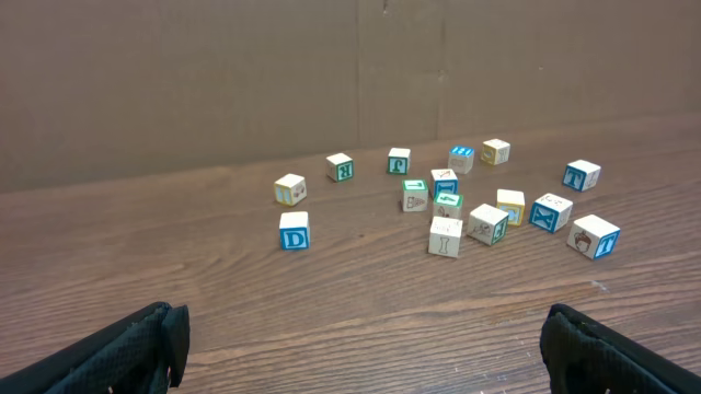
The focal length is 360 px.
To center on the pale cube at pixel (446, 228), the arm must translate right.
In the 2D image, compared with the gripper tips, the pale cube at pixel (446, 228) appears higher.
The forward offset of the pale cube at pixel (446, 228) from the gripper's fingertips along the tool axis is 24.8 cm.
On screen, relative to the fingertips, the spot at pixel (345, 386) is lower.
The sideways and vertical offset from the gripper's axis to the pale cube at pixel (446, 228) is 9.8 cm to the right and 11.8 cm down.
